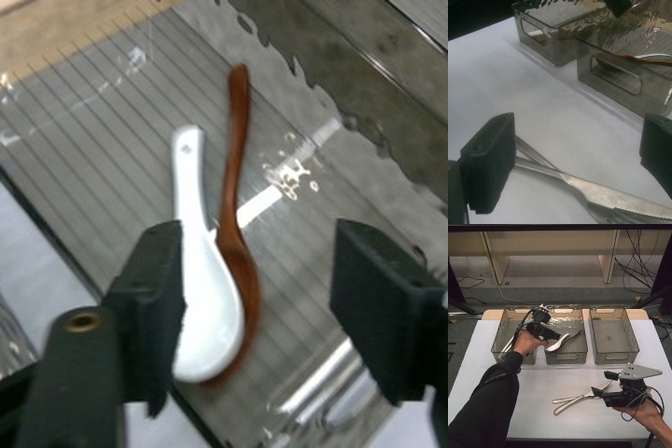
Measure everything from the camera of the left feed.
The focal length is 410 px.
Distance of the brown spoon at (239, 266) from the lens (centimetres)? 21.1 cm
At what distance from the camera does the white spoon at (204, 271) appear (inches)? 8.1 in
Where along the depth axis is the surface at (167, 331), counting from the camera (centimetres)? 8.0 cm
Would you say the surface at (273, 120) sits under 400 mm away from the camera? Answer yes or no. Yes
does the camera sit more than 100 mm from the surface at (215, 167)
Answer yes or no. Yes
